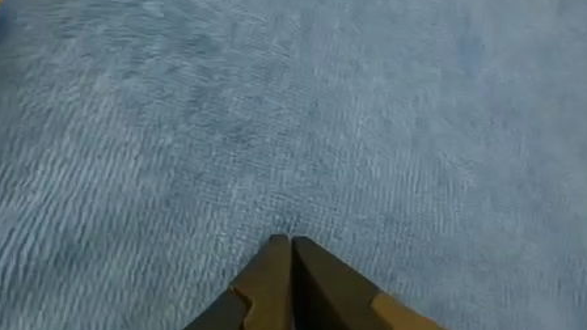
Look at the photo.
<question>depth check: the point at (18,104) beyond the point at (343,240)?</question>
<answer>No.</answer>
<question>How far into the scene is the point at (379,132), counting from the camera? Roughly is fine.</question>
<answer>5 inches.</answer>
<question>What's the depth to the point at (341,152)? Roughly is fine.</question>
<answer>5 inches.</answer>
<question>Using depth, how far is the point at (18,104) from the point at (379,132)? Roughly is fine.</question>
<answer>4 inches.</answer>
